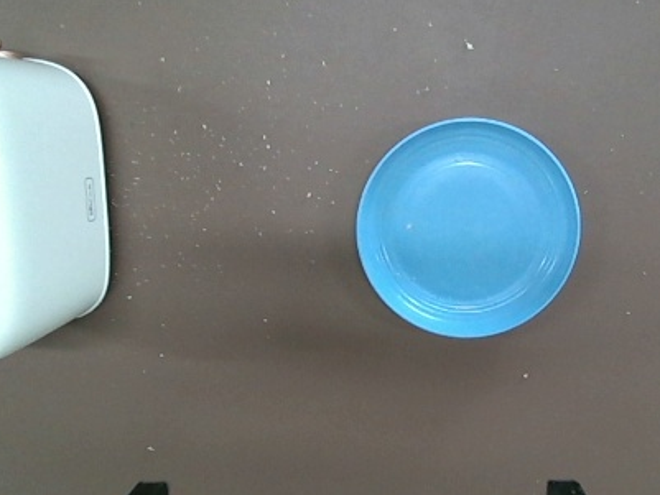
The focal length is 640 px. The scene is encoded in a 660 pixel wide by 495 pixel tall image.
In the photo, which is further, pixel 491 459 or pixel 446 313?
pixel 491 459

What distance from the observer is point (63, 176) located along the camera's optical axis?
525mm

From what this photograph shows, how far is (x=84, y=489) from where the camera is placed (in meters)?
0.677

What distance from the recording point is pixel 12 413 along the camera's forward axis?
0.668 metres

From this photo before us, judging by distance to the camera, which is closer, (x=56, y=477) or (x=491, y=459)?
(x=491, y=459)

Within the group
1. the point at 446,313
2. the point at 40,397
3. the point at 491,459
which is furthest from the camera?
the point at 40,397

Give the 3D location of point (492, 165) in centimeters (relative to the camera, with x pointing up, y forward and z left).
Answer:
(7.3, 55.6, -14.5)

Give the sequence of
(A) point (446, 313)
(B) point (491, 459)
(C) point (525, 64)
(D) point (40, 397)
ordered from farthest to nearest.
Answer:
1. (D) point (40, 397)
2. (B) point (491, 459)
3. (A) point (446, 313)
4. (C) point (525, 64)

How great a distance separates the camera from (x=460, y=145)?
1.820ft

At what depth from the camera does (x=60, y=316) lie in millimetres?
543

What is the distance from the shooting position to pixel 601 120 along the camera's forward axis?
54.5 centimetres

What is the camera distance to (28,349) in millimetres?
651

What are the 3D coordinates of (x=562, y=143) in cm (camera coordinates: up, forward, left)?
(9.3, 55.3, -20.8)

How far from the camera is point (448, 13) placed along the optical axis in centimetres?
54.3

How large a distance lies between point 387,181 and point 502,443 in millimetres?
285

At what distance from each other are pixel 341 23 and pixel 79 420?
1.510 feet

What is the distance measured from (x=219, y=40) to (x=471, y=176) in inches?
9.89

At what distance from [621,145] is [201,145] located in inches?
14.88

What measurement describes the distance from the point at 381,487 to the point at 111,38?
494mm

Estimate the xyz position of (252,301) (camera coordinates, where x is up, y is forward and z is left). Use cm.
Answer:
(-5.2, 61.7, 7.2)

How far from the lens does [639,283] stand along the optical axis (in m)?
0.569

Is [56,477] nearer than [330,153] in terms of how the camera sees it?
No

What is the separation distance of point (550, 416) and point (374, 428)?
17.4 cm
